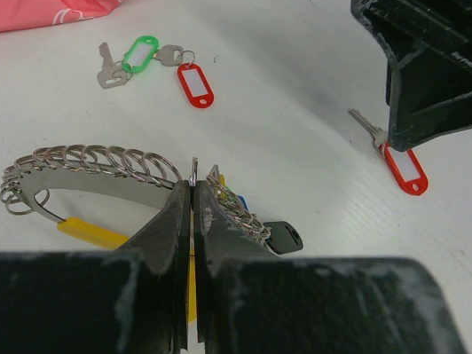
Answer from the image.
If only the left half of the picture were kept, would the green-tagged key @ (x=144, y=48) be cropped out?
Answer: No
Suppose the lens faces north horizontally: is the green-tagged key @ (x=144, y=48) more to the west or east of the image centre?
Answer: West
